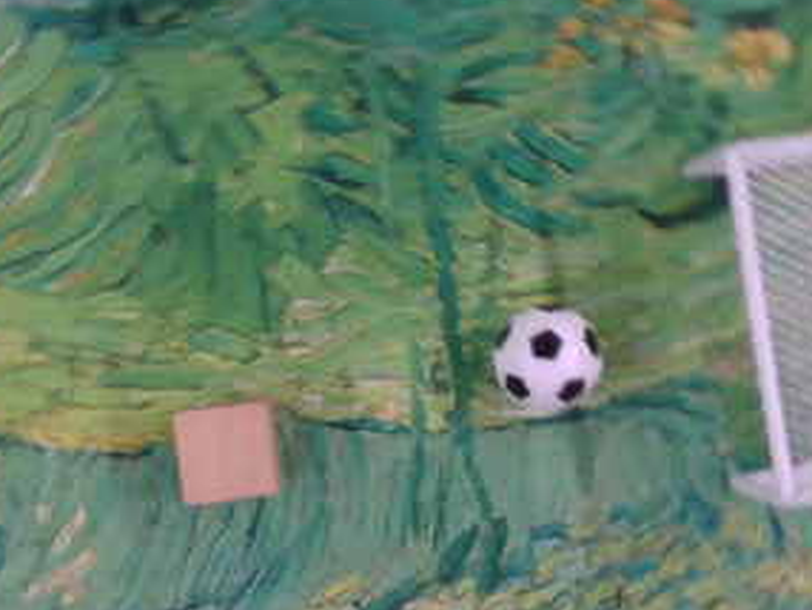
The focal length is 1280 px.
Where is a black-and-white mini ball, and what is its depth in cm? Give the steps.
Location: (551, 360)
Opposite edges: (499, 382), (594, 335)
Apparent span = √((594 − 499)² + (382 − 335)²) = 106 px
Physical span ≈ 3.4 cm
Distance = focal length × physical span ÷ apparent span = 1280 × 3.4 ÷ 106 = 41.1 cm
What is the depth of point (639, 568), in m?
0.446
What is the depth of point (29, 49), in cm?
44.3
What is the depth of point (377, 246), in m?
0.445
